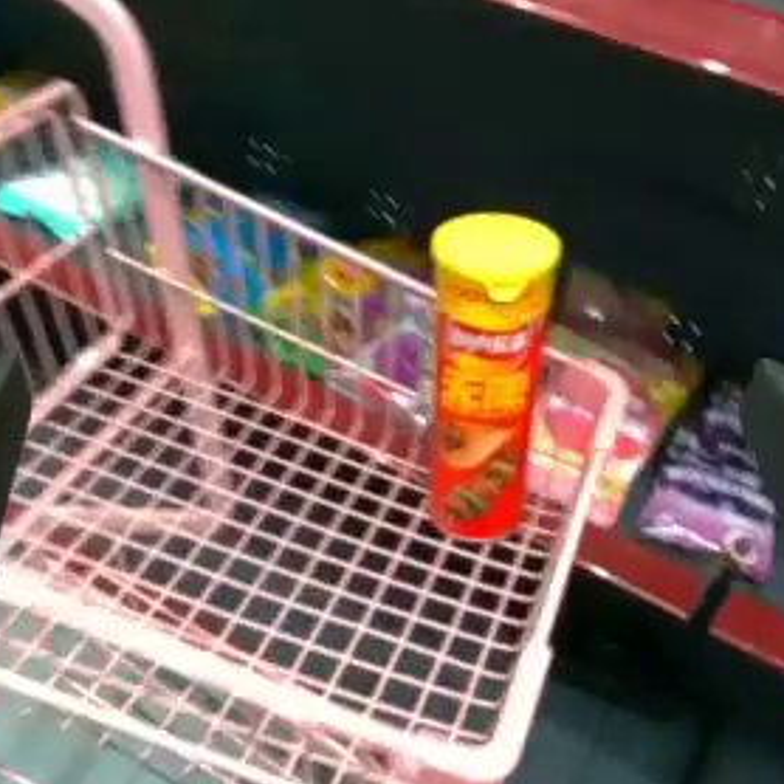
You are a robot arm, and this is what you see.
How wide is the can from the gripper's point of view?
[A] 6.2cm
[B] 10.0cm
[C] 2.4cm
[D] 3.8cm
A

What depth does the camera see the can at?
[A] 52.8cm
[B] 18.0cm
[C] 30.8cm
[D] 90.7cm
A

